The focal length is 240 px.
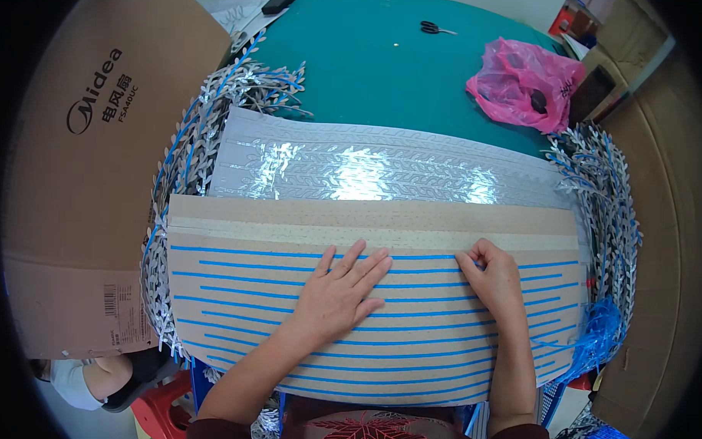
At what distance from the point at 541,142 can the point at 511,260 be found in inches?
13.17

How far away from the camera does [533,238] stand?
1.124ft

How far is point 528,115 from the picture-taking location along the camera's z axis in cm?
37.8

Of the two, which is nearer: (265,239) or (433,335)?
(433,335)

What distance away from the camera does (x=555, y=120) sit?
13.16 inches

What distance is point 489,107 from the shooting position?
1.287 feet

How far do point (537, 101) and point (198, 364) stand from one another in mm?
1345

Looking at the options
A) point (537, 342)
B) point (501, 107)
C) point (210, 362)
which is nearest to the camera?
point (537, 342)

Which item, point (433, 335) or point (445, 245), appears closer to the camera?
point (433, 335)

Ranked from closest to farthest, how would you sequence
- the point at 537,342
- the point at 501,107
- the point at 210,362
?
the point at 537,342, the point at 210,362, the point at 501,107

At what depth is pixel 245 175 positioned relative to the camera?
0.398 meters

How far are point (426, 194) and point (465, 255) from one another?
12.1 cm

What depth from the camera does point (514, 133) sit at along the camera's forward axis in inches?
15.73

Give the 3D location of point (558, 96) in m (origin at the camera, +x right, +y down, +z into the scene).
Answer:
(0.441, -0.271, 0.305)

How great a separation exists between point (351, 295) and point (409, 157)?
0.828 ft

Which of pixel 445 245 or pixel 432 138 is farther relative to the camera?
pixel 432 138

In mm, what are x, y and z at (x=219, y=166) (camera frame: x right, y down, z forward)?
(-245, -98, 383)

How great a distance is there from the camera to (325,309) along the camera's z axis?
1.016 feet

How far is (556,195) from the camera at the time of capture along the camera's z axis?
358 millimetres

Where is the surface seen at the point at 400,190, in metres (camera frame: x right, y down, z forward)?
(0.082, -0.048, 0.385)

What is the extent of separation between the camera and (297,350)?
0.277m

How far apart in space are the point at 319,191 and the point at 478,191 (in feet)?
0.926

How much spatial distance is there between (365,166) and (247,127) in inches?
9.47
